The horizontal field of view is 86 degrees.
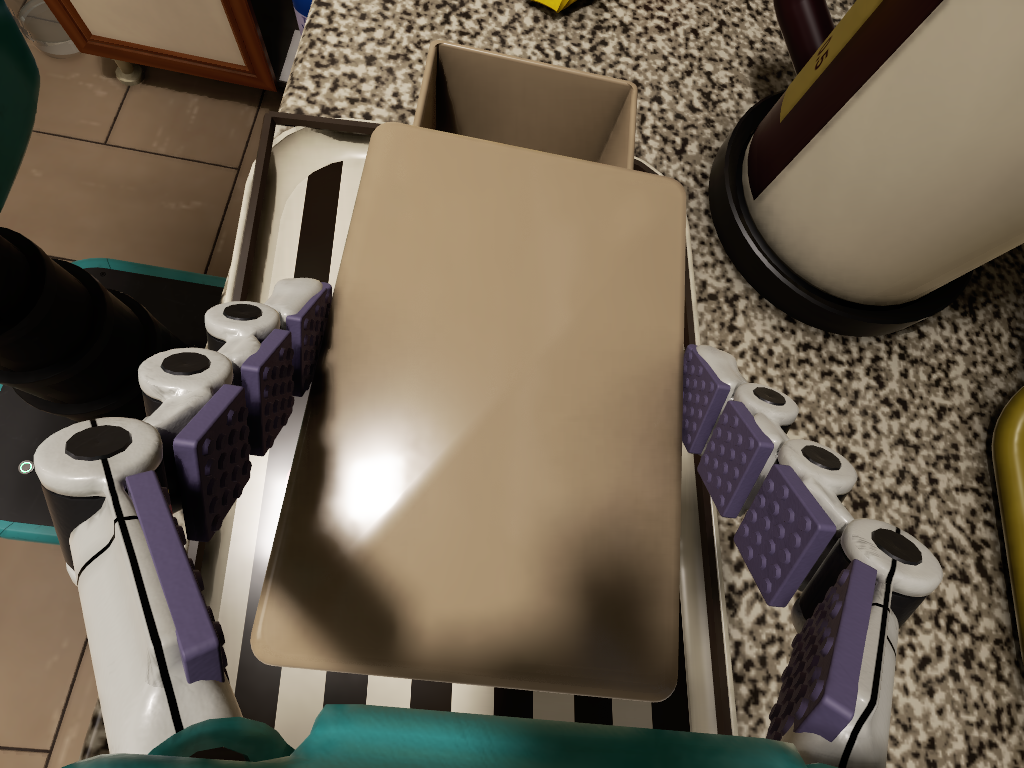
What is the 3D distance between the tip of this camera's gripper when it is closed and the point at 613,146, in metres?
0.160

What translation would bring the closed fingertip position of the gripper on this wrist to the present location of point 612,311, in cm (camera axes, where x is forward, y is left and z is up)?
(0.6, -2.9, 1.5)

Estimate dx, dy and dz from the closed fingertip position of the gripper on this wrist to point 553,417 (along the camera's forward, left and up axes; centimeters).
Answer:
(-0.6, -1.2, -1.5)

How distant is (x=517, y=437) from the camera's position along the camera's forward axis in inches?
5.54

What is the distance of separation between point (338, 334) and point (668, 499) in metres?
0.096

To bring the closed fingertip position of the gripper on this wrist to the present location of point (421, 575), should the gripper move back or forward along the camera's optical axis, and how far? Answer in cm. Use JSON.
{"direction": "back", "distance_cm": 2.2}

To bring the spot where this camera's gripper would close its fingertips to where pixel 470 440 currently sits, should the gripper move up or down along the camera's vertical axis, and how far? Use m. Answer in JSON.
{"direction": "down", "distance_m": 0.020}

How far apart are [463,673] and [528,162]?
0.461 ft

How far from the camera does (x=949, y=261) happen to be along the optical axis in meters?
0.275

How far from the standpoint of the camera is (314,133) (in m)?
0.309

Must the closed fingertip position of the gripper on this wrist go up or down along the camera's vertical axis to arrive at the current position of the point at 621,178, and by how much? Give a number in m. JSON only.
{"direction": "up", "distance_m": 0.058}

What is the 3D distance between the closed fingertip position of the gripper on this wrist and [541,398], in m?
0.014

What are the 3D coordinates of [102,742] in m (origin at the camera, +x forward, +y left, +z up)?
(0.227, 0.170, -0.149)

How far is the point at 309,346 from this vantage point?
0.135 meters

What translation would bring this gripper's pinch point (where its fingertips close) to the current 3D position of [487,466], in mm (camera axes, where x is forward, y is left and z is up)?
(-12, 6, -27)

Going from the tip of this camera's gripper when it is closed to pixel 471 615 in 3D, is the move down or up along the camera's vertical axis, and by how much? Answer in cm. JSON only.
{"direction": "down", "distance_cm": 6.0}

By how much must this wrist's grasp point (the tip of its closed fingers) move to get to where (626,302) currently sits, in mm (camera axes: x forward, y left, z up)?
(7, -34, 18)

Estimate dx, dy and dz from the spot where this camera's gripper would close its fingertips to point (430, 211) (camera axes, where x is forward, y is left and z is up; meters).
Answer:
(0.007, 0.023, 0.043)

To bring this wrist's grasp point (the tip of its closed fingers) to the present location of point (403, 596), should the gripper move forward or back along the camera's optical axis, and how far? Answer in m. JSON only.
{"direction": "back", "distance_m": 0.024}

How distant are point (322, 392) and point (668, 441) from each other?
91mm
